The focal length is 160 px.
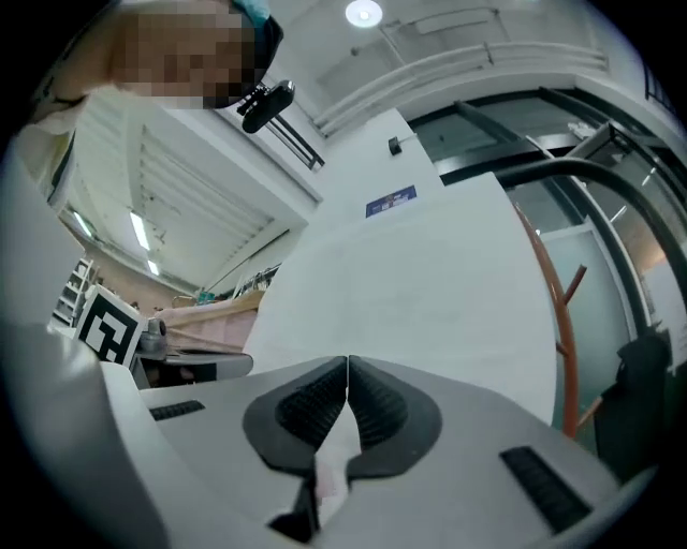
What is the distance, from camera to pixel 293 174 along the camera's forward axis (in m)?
1.220

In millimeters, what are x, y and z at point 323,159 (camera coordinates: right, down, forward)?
(-385, -1835, 2182)

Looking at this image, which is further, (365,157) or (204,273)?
(204,273)

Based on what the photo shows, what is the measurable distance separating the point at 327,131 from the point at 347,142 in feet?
2.903

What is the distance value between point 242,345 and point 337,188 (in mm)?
1400

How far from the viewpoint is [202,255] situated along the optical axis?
2.504 m

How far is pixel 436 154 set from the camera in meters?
1.484

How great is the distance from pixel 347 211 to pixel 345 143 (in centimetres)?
181.7

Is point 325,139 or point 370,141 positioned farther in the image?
point 325,139

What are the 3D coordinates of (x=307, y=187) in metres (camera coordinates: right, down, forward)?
(-0.369, -0.814, 1.332)

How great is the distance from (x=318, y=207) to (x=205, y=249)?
2435 mm

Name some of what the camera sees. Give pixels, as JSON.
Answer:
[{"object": "orange pole", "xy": [566, 335]}]

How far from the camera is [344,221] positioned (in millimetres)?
1016

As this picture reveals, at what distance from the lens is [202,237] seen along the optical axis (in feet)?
6.622

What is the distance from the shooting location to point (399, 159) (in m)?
0.976

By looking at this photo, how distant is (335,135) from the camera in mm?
2434

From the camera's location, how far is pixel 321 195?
4.663 ft

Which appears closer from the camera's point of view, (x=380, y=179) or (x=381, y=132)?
(x=380, y=179)
